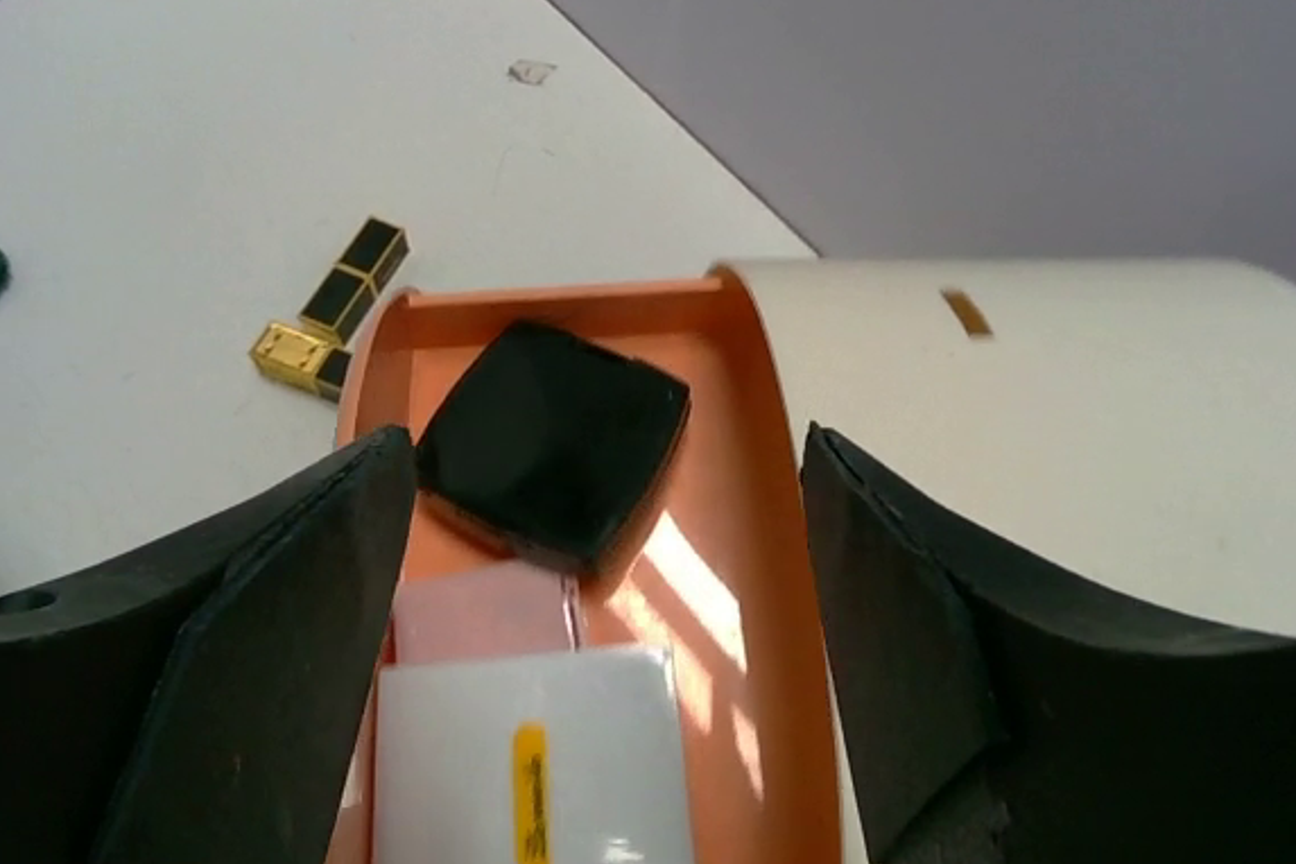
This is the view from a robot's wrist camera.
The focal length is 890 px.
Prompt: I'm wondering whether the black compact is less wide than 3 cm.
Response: Nope

